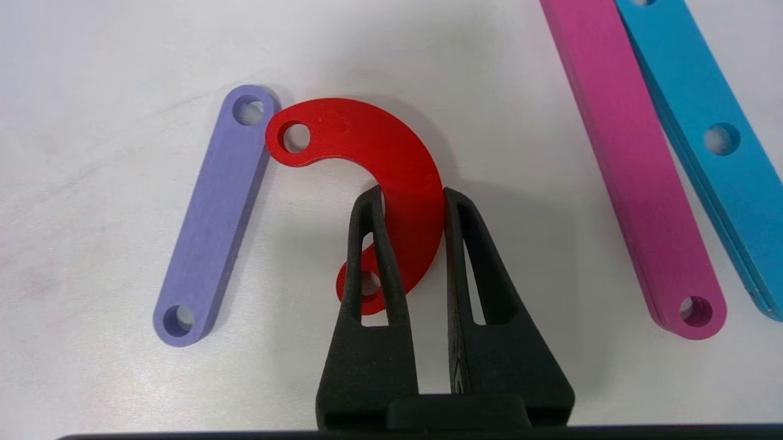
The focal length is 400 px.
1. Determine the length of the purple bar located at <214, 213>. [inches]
3.5 in
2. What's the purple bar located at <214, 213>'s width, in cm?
2.0 cm
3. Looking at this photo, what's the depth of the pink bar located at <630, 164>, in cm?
11.9 cm
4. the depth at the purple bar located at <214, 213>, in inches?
5.0 in
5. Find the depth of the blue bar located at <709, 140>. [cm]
12.0 cm
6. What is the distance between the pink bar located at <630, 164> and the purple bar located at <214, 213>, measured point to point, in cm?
13.0 cm
